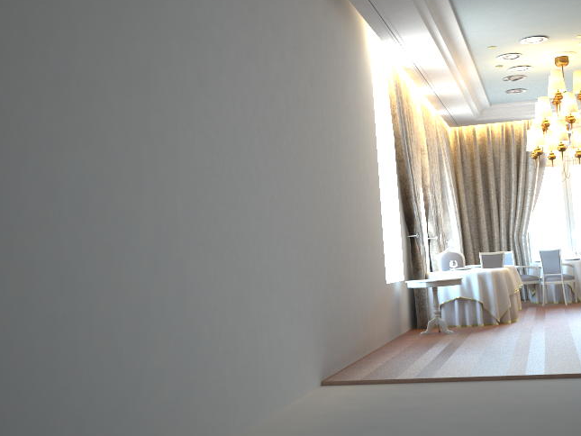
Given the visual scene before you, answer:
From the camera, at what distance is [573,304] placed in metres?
15.1

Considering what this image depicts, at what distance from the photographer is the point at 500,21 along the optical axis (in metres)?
10.9

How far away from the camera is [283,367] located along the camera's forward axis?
6575mm

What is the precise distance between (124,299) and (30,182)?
0.95 m

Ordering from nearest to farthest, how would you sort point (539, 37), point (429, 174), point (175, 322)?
point (175, 322) → point (539, 37) → point (429, 174)

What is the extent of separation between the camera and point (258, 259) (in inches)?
244

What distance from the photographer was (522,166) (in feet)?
58.3

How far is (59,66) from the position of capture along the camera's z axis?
383 cm

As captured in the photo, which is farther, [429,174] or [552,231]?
[552,231]

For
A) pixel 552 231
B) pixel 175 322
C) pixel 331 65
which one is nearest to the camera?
pixel 175 322

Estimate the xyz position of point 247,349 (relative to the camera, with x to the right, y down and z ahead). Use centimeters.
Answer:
(-30, 94, 585)

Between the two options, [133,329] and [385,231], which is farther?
[385,231]

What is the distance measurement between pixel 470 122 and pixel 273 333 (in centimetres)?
1243

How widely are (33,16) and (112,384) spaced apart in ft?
5.93

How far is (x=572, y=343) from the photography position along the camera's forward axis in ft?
29.5

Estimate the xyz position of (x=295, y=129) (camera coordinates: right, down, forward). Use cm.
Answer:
(4, -82, 735)

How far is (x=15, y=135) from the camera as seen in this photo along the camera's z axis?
11.5 ft

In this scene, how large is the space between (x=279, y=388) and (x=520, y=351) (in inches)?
133

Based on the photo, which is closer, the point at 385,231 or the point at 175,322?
the point at 175,322

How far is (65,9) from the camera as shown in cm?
390

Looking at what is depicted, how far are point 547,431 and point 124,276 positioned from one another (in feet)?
9.03

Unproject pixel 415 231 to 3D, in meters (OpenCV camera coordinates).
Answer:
(2.00, 0.21, 12.68)

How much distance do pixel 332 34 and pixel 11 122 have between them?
6028mm
